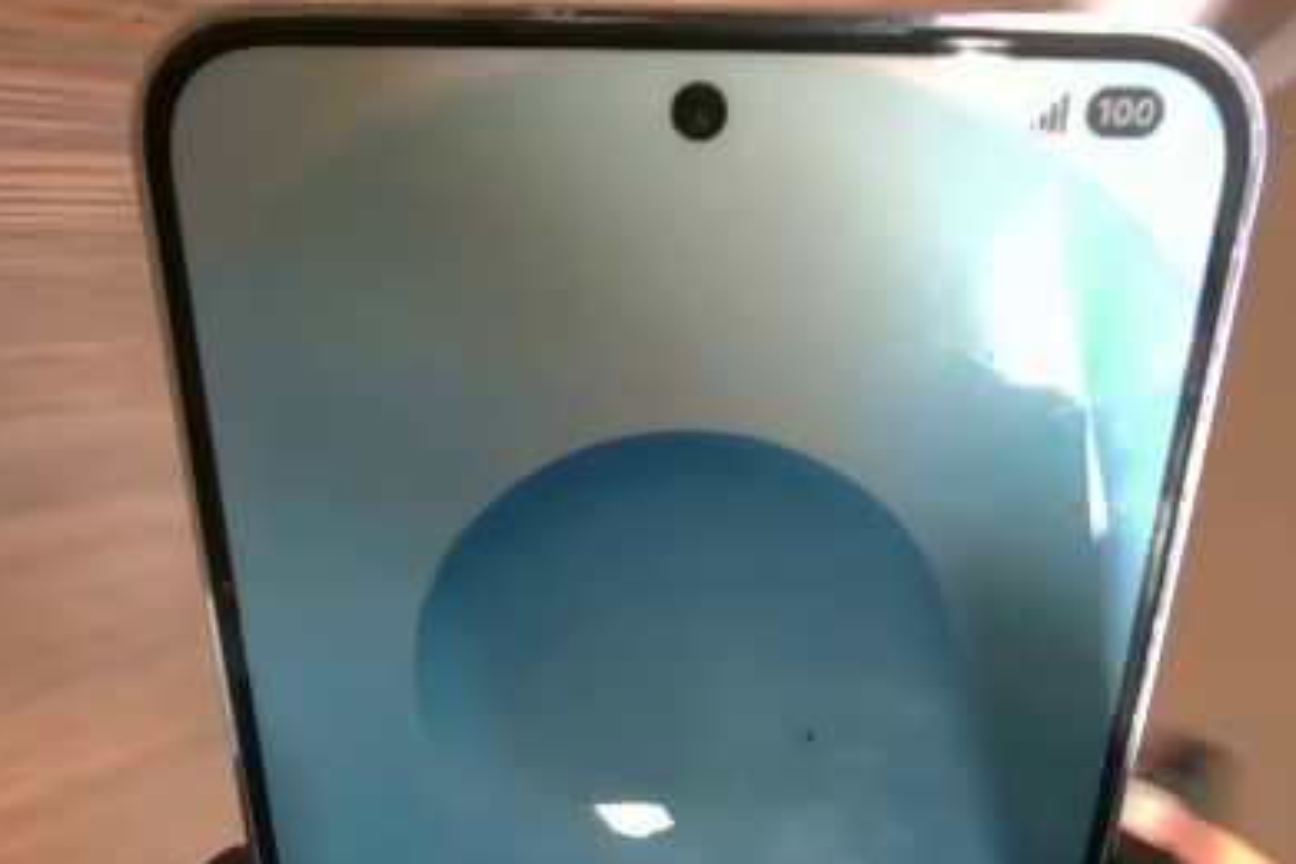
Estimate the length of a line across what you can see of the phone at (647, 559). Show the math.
Actual size ≈ 7.4 cm
Edge pixels: (204, 559), (1174, 559)
Size in the image = 1174 - 204 = 970 px
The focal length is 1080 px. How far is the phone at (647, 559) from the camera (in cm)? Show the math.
Depth = focal length · actual size / size in the image = 1080 · 7.4 / 970 = 8.2 cm
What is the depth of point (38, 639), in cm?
20.1
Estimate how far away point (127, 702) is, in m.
0.231
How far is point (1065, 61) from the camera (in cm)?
7.1
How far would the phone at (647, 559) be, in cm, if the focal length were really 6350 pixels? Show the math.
Depth = focal length · actual size / size in the image = 6350 · 7.4 / 970 = 48.4 cm
